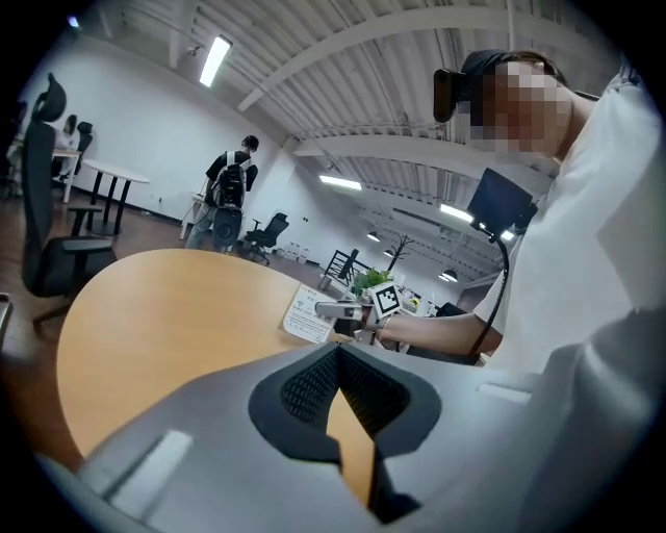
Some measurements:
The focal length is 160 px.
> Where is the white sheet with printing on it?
The white printed sheet is on the round wooden table, next to the person's hand-held device.
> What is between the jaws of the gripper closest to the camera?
Nothing, it's empty.
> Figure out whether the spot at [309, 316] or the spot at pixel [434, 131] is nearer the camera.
spot at [309, 316]
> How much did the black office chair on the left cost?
I can't tell the chair's price from the photo.
